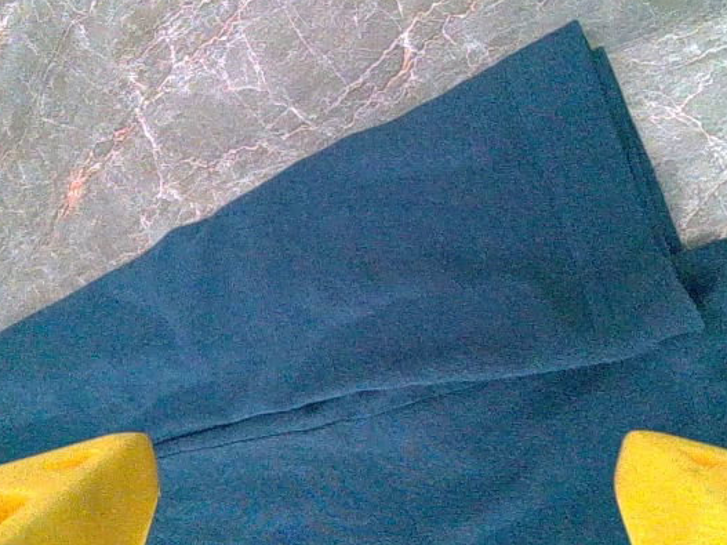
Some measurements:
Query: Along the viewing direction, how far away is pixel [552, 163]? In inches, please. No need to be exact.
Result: 7in or so.
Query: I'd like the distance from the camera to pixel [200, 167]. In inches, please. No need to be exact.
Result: 10in from the camera.
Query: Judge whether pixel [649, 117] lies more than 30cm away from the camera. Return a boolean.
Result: false
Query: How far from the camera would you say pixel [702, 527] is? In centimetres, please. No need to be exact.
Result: Roughly 7cm.
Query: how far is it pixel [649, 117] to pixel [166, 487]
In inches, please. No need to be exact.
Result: Best guess: 11in.
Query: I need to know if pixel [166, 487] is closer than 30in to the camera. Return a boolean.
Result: true
